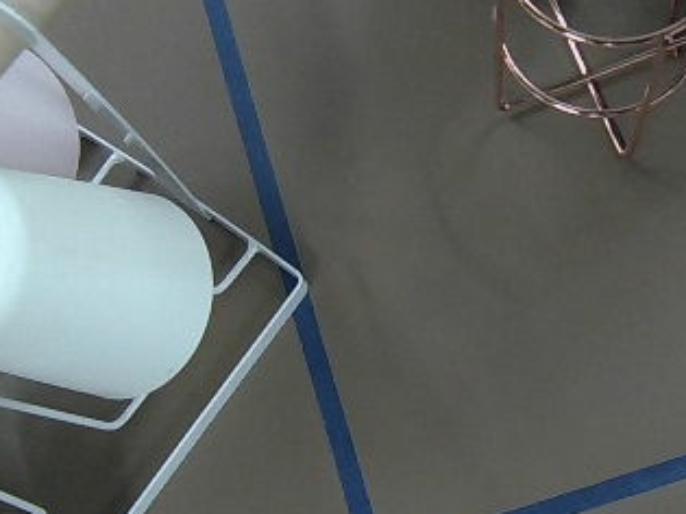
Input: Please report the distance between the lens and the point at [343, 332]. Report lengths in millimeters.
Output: Its depth is about 457 mm.
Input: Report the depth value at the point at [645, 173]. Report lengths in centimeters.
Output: It's about 45.8 cm away.
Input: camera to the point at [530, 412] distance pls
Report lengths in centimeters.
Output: Roughly 43.5 cm from the viewpoint.
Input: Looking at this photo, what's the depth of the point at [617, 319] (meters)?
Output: 0.441 m from the camera.
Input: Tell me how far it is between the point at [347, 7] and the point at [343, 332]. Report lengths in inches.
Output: It comes to 6.2 in.
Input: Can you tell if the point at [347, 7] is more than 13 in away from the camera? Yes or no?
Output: yes
